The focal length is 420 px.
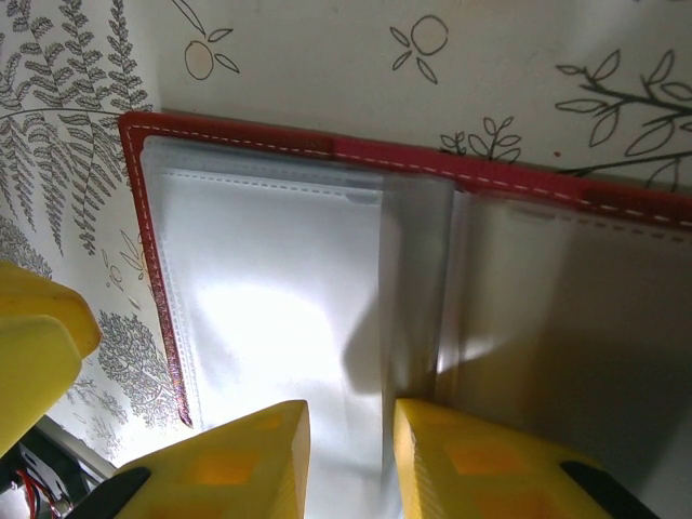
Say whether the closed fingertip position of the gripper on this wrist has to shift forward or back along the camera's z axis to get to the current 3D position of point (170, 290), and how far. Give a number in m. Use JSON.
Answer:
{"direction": "forward", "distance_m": 0.024}

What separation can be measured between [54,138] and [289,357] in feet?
0.346

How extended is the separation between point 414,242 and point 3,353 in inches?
3.14

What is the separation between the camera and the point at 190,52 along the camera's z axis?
0.298ft

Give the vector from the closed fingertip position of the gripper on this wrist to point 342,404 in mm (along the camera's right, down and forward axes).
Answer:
(-3, -1, 7)

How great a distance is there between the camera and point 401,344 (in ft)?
0.272

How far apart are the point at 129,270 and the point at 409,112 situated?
0.368 ft

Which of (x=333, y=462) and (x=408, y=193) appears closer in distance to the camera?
(x=408, y=193)

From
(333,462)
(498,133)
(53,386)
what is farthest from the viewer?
(333,462)

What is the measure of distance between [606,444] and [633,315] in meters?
0.025

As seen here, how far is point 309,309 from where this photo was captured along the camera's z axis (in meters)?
0.093

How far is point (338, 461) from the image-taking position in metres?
0.111

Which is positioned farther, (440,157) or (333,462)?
(333,462)

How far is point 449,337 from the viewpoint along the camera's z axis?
0.264 feet

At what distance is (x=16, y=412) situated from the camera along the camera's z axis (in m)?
0.081

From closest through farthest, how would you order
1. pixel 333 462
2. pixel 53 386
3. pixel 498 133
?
pixel 498 133
pixel 53 386
pixel 333 462

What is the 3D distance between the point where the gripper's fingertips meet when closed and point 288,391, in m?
0.023

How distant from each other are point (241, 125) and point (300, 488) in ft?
0.239

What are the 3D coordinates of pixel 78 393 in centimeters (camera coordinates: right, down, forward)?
(-14.0, 6.9, 21.6)

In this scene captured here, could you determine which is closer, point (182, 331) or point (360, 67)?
point (360, 67)

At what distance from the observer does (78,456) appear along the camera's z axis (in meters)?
0.264

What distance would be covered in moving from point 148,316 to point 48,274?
0.068 m

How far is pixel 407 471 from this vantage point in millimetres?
80

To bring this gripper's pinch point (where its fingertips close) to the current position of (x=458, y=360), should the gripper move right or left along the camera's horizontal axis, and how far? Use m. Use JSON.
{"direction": "right", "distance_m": 0.020}

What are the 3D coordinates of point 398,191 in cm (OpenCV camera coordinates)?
(0.8, -1.1, 7.1)

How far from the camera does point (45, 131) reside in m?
0.134

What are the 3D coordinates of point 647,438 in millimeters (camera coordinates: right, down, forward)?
(48, 29, 68)
